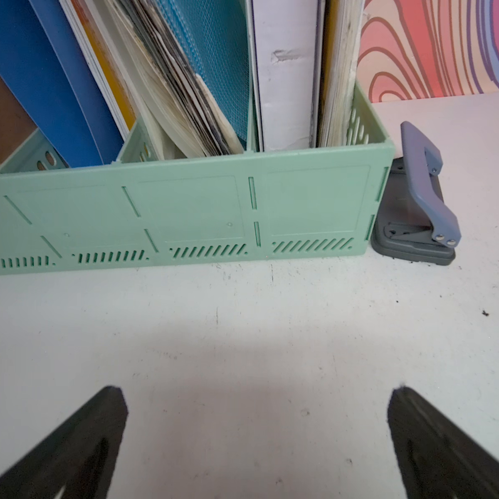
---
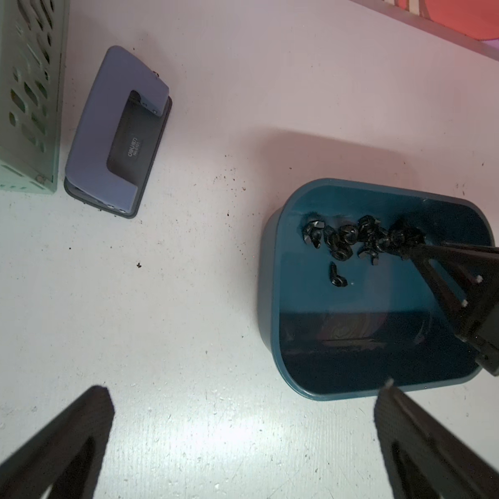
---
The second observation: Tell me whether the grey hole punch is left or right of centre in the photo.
Left

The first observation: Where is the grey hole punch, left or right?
Right

